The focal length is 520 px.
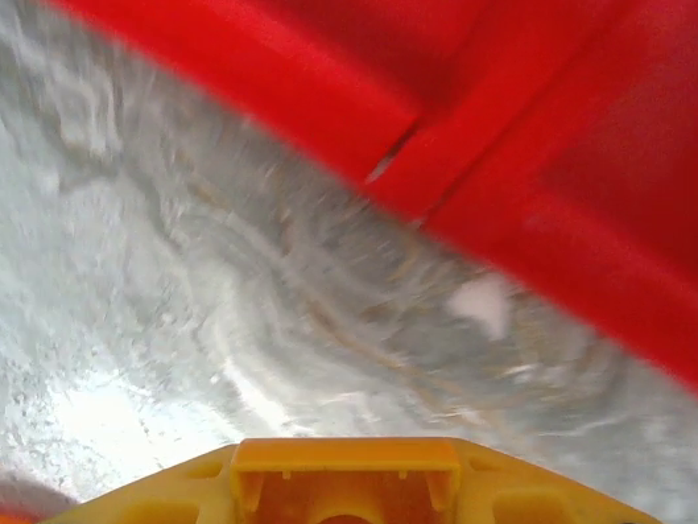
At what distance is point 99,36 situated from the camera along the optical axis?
14.9 cm

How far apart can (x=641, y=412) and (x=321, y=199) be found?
0.433 ft

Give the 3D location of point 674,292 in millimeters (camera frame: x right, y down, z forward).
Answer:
(79, 7, 125)

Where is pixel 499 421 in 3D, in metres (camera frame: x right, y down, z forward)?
(0.050, 0.054, 0.173)

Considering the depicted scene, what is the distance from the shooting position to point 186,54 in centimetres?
12.3

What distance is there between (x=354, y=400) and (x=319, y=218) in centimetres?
6.0

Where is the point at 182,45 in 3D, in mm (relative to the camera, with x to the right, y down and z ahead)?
(-39, -51, 121)

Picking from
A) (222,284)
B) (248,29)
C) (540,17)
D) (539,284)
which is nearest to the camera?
(540,17)

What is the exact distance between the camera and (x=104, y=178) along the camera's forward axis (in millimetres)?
153

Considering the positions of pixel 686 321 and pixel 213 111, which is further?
pixel 213 111

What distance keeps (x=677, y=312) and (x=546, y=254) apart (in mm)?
36

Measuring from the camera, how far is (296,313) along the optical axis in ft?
0.533

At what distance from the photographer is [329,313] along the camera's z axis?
16.3cm

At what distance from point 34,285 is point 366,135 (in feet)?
0.362

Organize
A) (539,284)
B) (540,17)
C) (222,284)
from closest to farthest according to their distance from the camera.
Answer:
(540,17)
(539,284)
(222,284)

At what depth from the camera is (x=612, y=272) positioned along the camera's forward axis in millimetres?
126

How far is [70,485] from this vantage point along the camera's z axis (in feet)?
0.522

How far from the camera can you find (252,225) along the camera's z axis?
159 millimetres

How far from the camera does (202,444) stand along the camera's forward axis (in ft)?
0.533

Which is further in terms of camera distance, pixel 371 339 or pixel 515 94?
pixel 371 339

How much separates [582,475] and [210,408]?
129mm

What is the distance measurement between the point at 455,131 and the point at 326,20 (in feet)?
0.223

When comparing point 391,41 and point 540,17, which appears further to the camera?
point 391,41
